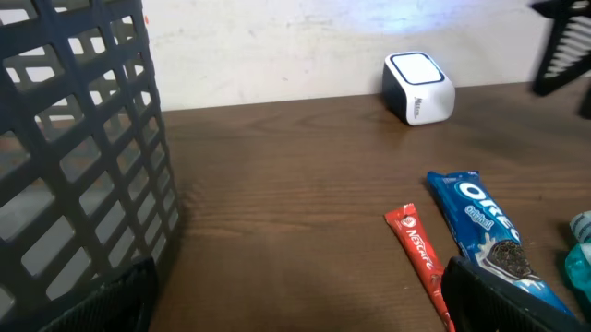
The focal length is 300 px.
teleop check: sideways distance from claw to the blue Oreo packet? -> right 17.4 cm
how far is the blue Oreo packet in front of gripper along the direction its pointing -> about 14.9 cm
